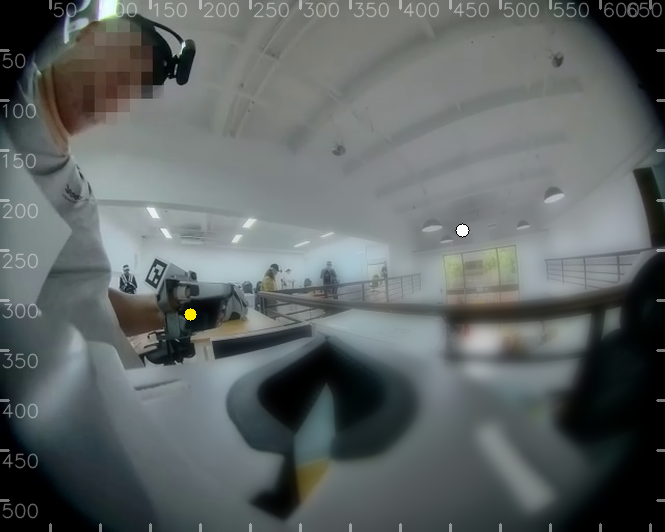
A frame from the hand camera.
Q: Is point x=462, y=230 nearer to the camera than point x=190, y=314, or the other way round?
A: point x=190, y=314
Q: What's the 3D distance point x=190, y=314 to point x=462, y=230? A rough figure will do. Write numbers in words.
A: seven hundred thirty-three centimetres
